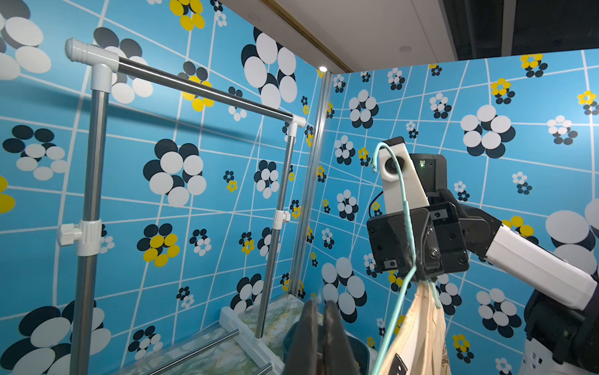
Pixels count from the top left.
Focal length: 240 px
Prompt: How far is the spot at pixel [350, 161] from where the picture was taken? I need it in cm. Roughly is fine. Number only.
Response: 95

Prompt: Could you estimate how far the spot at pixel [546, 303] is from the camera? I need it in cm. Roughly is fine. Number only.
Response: 37

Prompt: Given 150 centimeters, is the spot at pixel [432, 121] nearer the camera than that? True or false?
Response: True.

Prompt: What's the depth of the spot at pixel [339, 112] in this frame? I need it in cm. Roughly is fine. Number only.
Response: 99

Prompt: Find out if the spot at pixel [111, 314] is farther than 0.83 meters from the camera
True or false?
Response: False.

